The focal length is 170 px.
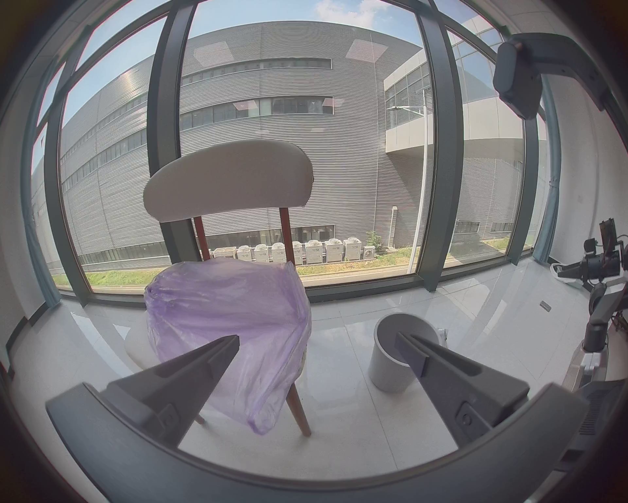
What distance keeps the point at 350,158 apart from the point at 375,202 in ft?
0.890

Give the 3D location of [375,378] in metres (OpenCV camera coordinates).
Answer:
(0.221, 0.457, 0.506)

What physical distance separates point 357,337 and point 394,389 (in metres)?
0.297

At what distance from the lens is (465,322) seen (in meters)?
0.717

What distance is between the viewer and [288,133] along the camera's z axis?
68.4 centimetres

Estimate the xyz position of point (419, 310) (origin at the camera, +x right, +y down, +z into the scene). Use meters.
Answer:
(0.610, 0.341, 0.862)

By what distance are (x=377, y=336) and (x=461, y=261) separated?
128.9 centimetres

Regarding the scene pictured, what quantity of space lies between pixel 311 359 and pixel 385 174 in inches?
38.25

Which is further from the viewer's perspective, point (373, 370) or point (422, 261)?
point (422, 261)

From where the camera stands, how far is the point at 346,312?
2.932 ft

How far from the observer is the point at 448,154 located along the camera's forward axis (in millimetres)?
706

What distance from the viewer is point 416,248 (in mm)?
1045

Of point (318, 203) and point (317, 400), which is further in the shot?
point (318, 203)

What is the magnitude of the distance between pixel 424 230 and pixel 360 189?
53.7cm

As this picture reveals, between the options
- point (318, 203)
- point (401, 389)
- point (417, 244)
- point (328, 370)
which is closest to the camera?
point (401, 389)

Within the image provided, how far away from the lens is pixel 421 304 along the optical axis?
0.902m

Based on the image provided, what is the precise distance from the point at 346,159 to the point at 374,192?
0.750 ft

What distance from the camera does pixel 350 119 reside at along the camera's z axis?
68.7 centimetres

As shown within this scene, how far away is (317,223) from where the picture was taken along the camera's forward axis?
0.893 m

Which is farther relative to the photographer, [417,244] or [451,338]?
[417,244]

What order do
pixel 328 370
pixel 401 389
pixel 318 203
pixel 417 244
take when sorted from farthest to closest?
pixel 417 244 > pixel 318 203 > pixel 328 370 > pixel 401 389

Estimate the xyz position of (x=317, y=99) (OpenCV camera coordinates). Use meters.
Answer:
(0.015, -0.714, 0.632)

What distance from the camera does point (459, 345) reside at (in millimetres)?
597
